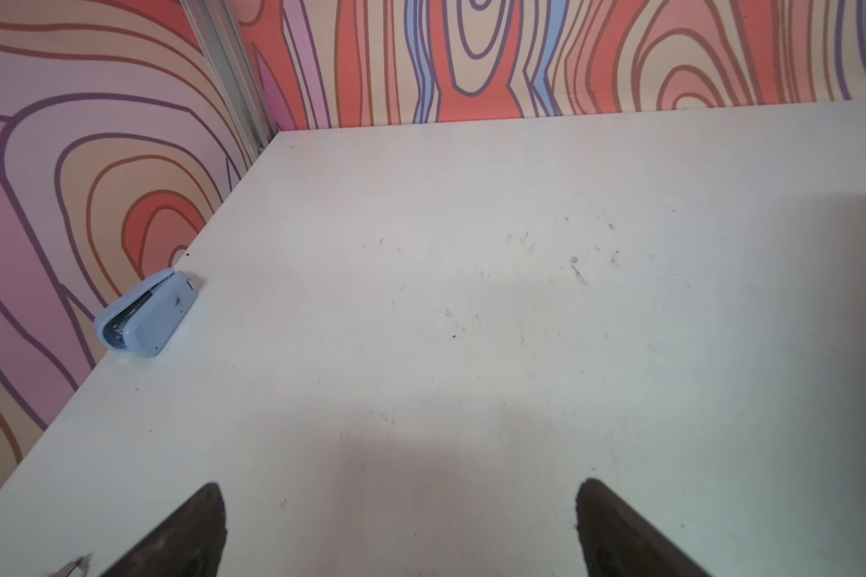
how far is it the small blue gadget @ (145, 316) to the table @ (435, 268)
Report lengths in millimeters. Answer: 188 mm
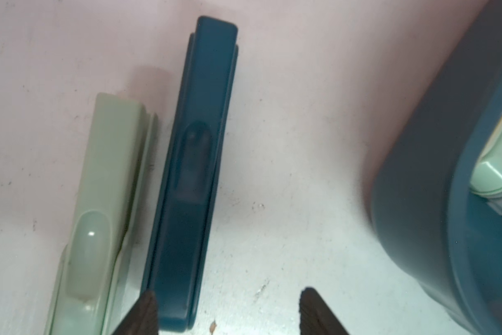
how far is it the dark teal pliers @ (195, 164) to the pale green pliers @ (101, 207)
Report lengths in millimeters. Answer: 44 mm
